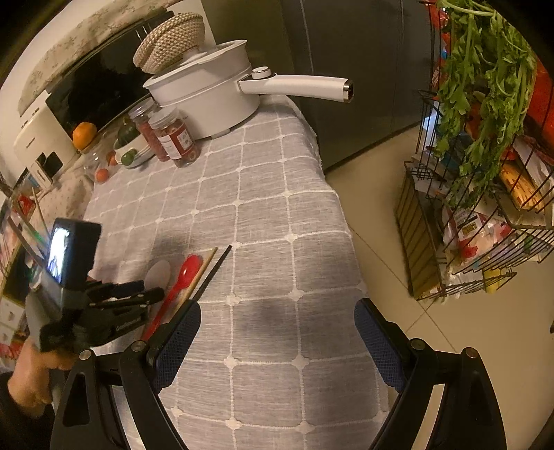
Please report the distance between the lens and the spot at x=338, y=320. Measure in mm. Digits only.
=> 193
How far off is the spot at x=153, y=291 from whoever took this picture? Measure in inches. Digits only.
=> 8.8
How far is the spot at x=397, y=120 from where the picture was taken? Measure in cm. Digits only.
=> 67.1
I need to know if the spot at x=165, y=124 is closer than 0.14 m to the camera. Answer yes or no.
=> no
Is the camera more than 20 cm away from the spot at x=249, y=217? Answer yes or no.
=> yes
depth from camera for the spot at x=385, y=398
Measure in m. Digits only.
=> 0.143
